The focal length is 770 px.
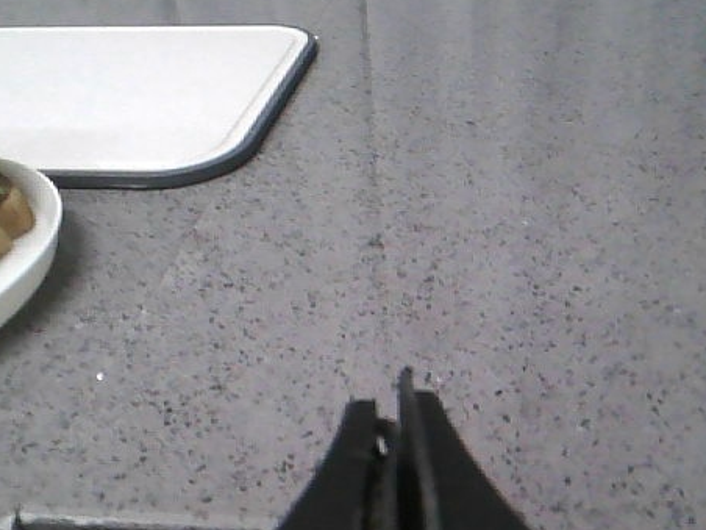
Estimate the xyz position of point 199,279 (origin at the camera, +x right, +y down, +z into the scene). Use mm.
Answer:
(-62, 6, 312)

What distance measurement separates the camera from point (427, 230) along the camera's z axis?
33.1 cm

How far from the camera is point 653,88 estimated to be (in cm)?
44.3

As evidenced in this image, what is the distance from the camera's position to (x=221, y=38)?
0.552 metres

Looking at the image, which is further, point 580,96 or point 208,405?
point 580,96

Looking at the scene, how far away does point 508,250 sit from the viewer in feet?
1.029

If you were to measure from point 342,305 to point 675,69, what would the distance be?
30.0cm

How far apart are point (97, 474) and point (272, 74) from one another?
31.2 cm

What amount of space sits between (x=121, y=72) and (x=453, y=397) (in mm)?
359

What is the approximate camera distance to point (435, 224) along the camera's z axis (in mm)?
335

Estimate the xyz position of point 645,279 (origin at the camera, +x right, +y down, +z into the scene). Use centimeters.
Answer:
(11.2, 0.5, 29.1)

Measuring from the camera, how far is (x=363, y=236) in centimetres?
33.1

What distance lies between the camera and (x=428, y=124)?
42.3 cm

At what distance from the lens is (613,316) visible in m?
0.274

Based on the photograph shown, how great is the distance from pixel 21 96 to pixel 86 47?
0.293 ft

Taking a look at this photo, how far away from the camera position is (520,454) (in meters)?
0.225

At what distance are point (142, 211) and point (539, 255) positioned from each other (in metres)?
0.183

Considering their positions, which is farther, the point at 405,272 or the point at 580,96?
the point at 580,96

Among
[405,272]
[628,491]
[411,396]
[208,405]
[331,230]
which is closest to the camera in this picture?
[411,396]

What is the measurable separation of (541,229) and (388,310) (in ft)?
0.277

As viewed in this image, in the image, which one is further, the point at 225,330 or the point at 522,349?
the point at 225,330

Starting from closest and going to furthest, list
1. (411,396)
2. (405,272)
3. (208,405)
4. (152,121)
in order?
(411,396)
(208,405)
(405,272)
(152,121)

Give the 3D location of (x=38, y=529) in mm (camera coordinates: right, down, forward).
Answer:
(-88, 74, 222)
